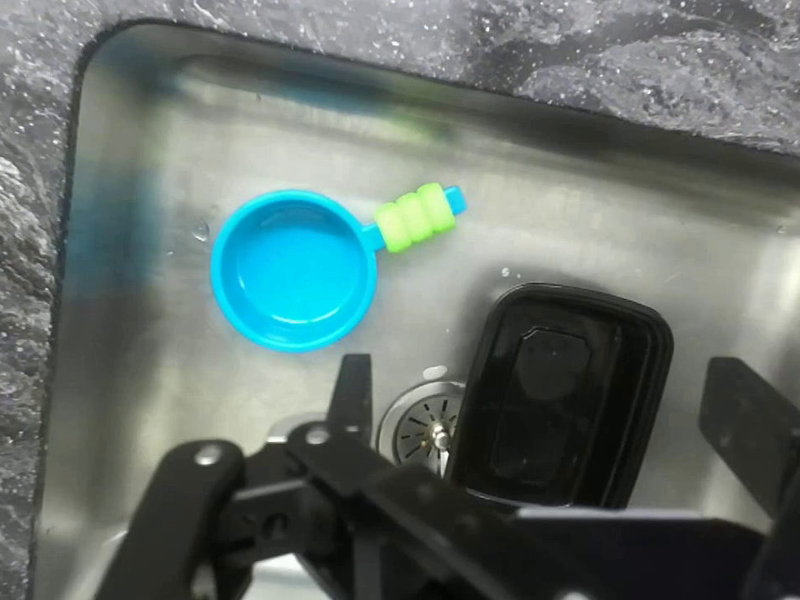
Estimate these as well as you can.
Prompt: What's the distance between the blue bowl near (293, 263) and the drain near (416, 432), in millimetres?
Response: It's about 178 mm.

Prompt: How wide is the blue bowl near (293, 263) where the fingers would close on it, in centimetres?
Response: Close to 11.7 cm.

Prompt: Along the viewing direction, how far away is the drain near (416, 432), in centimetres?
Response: Maybe 52.5 cm.

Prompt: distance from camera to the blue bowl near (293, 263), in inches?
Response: About 18.6 in from the camera.

